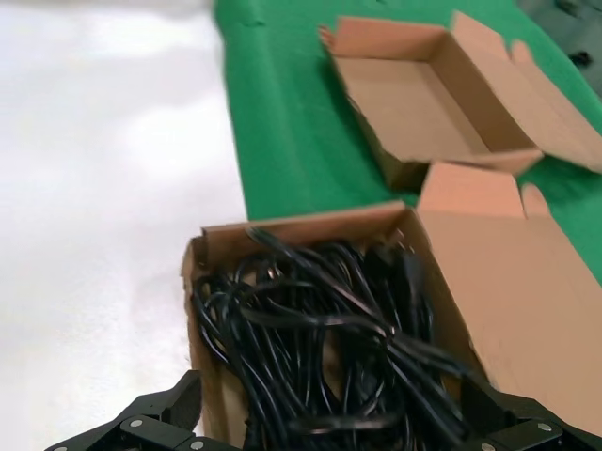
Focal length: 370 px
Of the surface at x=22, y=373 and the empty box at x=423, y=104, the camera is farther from the empty box at x=423, y=104.
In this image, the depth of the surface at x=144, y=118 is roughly 15.7 inches.
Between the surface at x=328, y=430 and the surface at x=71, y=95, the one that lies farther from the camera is the surface at x=71, y=95.
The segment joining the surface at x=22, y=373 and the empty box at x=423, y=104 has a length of 20.6 inches.
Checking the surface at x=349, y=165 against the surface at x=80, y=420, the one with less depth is the surface at x=80, y=420.
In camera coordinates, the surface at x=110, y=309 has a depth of 11.3 inches.
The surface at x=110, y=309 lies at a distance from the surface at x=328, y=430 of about 7.5 inches.
